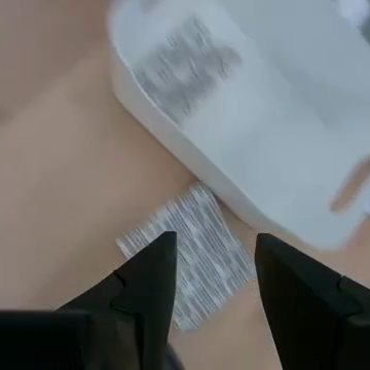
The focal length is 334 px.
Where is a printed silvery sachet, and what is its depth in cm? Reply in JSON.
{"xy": [187, 252], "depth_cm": 26.2}
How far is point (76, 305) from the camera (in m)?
0.060
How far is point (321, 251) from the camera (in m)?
0.307
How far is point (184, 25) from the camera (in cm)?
26.5
